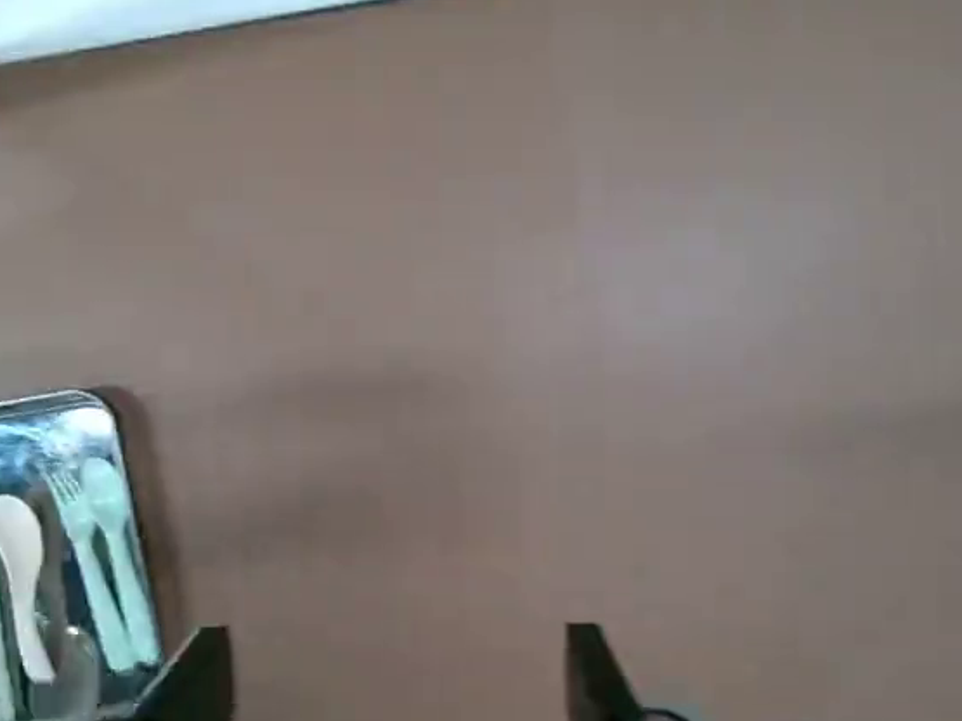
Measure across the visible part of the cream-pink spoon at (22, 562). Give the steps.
True span ≈ 14.8 cm
Endpoints: (6, 496), (53, 680)
Span in the image = √((53 - 6)² + (680 - 496)²) = 190 px
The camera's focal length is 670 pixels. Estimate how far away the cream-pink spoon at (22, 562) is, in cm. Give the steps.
Distance = focal length · true span / span in the image = 670 · 14.8 / 190 = 52.2 cm
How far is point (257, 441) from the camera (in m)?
0.50
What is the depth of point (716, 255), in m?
0.46
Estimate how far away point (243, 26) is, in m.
0.47
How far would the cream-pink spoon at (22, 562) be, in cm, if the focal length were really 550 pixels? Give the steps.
Distance = focal length · true span / span in the image = 550 · 14.8 / 190 = 42.8 cm
